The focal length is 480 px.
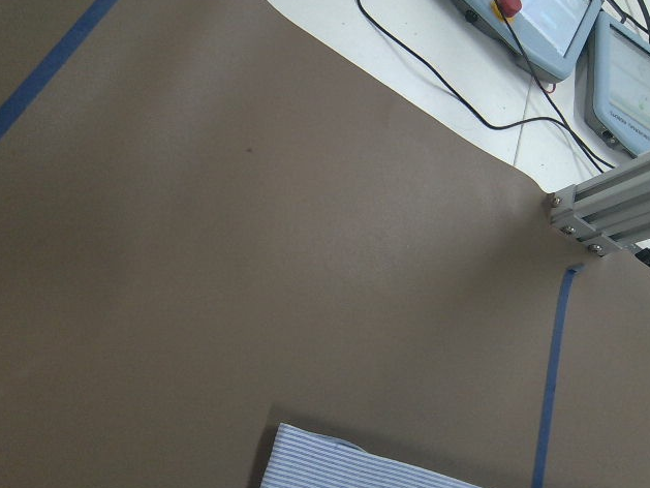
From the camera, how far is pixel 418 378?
31.2 centimetres

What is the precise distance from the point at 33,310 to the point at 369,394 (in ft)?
0.622

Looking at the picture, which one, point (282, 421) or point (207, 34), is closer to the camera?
point (282, 421)

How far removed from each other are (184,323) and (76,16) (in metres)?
0.195

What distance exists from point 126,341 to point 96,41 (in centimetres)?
18.0

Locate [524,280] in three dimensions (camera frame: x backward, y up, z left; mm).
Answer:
(-381, -29, -158)

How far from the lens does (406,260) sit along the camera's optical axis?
338mm

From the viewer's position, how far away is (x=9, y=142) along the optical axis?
0.251 m

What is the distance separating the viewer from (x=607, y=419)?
0.374 metres

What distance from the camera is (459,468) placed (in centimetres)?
30.5

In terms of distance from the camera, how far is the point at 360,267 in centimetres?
32.0

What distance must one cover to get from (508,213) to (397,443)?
0.682 ft

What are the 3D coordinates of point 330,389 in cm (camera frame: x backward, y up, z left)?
(-28.5, -8.6, -0.3)

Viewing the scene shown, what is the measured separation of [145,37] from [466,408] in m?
0.318

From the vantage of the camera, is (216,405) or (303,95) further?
(303,95)

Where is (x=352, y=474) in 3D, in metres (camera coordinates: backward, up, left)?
(-0.275, -0.132, -0.016)

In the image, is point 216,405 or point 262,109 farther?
point 262,109

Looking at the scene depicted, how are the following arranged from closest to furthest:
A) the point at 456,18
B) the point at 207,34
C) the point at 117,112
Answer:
1. the point at 117,112
2. the point at 207,34
3. the point at 456,18

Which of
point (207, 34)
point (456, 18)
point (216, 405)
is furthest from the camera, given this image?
point (456, 18)

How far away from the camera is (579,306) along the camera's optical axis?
39.9 centimetres

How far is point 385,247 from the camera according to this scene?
334 millimetres

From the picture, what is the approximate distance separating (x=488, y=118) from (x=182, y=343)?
18.74 inches

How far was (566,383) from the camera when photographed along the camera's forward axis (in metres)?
0.367
